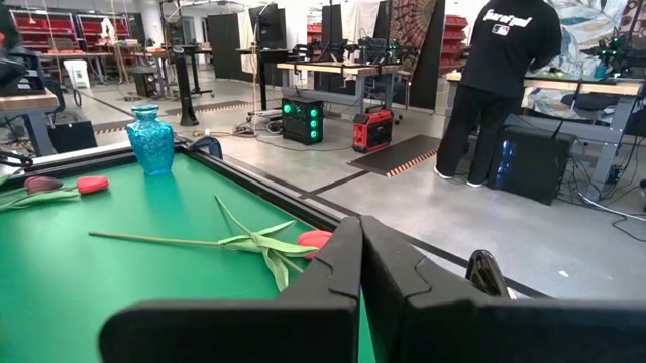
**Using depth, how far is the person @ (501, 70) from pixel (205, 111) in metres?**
Around 4.38 m

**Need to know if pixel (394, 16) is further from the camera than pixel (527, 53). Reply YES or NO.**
YES

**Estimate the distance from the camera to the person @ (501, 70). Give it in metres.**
Around 2.26 m

